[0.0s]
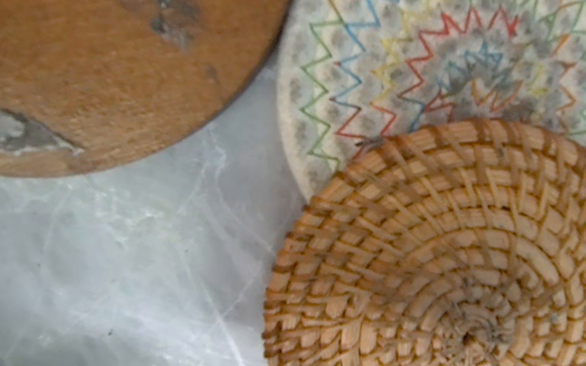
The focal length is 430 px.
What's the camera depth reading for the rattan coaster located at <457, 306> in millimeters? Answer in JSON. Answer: {"result_mm": 109}
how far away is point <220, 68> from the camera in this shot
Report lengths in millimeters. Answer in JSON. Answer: {"result_mm": 101}
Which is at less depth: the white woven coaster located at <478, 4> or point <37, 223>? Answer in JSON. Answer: {"result": "white woven coaster located at <478, 4>"}
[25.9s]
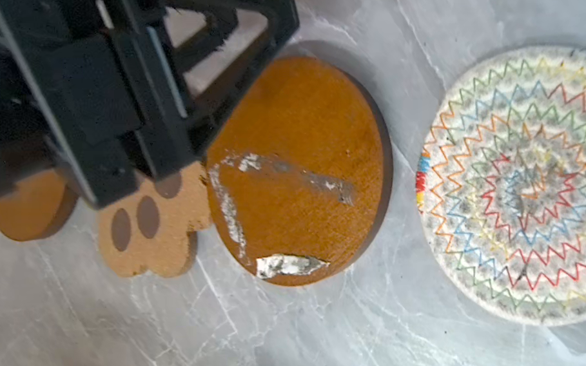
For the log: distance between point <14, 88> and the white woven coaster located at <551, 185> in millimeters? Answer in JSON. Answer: {"result_mm": 182}
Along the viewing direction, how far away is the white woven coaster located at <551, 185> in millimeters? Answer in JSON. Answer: {"result_mm": 155}
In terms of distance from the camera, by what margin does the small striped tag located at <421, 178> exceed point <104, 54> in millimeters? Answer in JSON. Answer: {"result_mm": 48}
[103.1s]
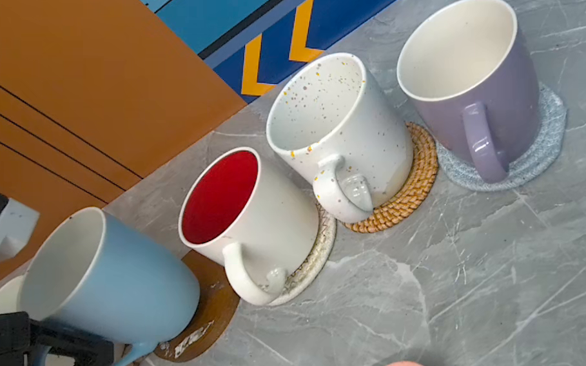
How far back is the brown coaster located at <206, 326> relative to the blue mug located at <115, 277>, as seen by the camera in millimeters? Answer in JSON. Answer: {"result_mm": 56}
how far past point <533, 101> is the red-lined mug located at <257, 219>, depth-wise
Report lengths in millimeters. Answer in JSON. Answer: {"result_mm": 78}
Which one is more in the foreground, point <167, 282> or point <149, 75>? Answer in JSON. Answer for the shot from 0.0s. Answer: {"result": "point <149, 75>"}
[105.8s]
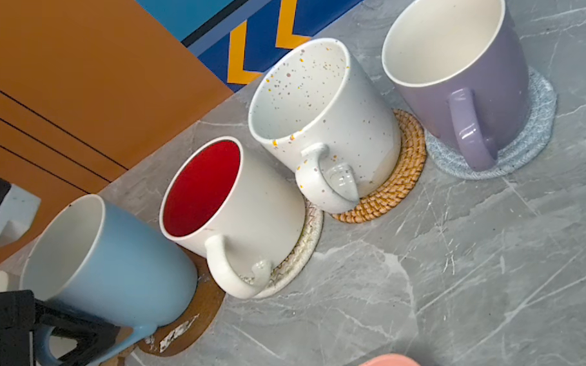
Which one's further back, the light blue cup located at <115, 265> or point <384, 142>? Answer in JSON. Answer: {"result": "light blue cup located at <115, 265>"}
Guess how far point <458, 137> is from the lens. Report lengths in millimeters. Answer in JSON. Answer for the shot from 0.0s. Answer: {"result_mm": 96}
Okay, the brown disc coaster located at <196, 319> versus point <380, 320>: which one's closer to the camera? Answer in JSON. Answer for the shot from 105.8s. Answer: {"result": "point <380, 320>"}
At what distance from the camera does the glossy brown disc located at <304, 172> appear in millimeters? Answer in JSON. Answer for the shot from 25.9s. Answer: {"result_mm": 221}
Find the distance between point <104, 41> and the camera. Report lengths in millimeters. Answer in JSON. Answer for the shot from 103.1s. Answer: {"result_mm": 582}
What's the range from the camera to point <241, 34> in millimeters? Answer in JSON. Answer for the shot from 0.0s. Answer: {"result_mm": 99}
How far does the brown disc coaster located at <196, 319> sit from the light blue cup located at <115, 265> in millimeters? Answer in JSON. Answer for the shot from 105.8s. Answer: {"result_mm": 83}
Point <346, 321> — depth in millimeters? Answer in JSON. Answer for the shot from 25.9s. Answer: {"result_mm": 219}
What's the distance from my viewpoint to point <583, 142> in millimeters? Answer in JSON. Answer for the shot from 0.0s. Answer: {"result_mm": 102}
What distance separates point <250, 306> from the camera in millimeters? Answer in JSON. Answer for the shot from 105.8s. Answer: {"result_mm": 391}
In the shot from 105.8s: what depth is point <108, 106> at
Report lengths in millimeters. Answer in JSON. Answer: {"result_mm": 643}
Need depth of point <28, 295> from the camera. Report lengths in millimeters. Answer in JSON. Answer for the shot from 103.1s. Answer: {"result_mm": 391}
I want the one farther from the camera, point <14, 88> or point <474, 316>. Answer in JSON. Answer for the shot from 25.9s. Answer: {"result": "point <474, 316>"}
